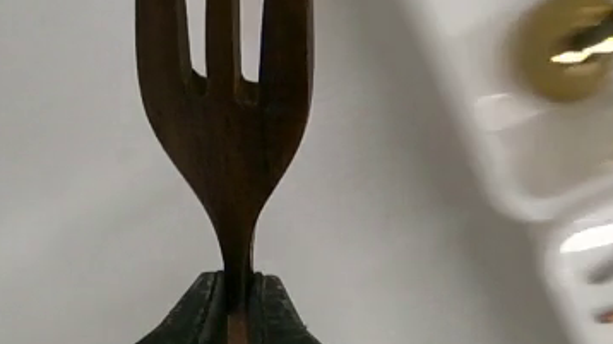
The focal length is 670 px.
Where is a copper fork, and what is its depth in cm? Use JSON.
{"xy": [230, 132], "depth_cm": 12.6}
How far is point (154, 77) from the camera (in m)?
0.127
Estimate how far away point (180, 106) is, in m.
0.126
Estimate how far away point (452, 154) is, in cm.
27.4
